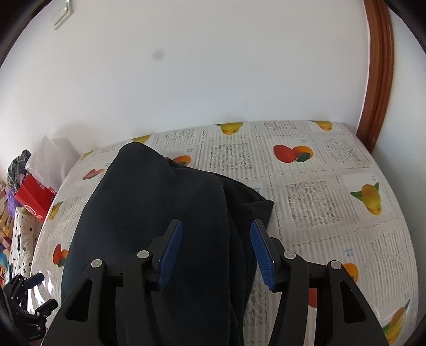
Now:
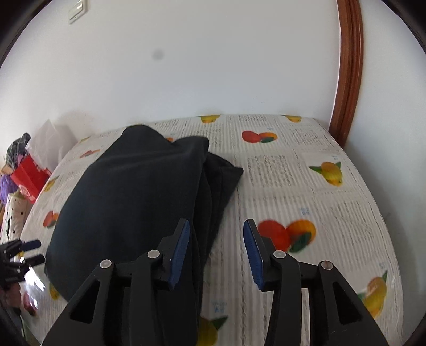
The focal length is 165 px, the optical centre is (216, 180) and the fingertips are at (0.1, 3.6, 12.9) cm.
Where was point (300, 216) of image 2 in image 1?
[345, 260]
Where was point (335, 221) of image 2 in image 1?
[374, 258]
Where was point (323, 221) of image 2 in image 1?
[365, 260]
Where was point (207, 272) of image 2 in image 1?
[250, 331]
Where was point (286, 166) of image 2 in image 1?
[328, 195]
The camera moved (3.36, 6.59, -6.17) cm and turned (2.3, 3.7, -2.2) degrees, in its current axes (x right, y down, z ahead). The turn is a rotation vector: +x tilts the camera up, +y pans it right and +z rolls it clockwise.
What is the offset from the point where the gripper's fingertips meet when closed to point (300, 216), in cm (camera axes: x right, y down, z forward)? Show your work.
Same point in image 1: (345, 260)
Lens distortion: too large to triangulate
Depth by eye ≈ 22.0 cm
Right of the camera ≈ 12.7 cm
Down from the camera ≈ 5.4 cm
From the fingertips = (right, down, depth) − fingertips = (12.7, 5.4, 22.0) − (0.1, 3.6, 12.9) = (12.6, 1.8, 9.1) cm
If I closed now, would that point be between the fingertips? no
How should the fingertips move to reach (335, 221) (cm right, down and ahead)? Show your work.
Same point in image 1: (374, 258)
Lens distortion: too large to triangulate
Depth by eye ≈ 20.5 cm
Right of the camera ≈ 18.9 cm
Down from the camera ≈ 6.4 cm
From the fingertips = (right, down, depth) − fingertips = (18.9, 6.4, 20.5) − (0.1, 3.6, 12.9) = (18.8, 2.8, 7.6) cm
If I closed now, would that point be between the fingertips? no
